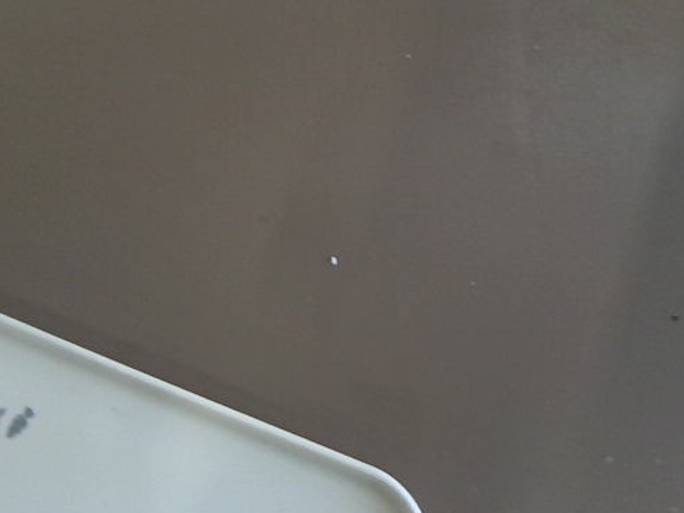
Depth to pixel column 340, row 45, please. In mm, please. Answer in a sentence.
The distance from the camera to pixel column 340, row 45 is 310 mm.

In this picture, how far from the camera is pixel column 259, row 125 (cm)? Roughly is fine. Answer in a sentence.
Pixel column 259, row 125 appears at a camera distance of 31 cm.

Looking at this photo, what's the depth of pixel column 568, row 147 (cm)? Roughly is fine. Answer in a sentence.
From the lens, pixel column 568, row 147 is about 29 cm away.

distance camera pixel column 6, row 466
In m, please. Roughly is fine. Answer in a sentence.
The estimated depth of pixel column 6, row 466 from the camera is 0.30 m.

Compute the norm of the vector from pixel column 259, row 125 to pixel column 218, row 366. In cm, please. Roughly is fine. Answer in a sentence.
As the crow flies, pixel column 259, row 125 to pixel column 218, row 366 is 12 cm.

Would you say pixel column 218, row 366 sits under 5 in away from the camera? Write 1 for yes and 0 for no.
0

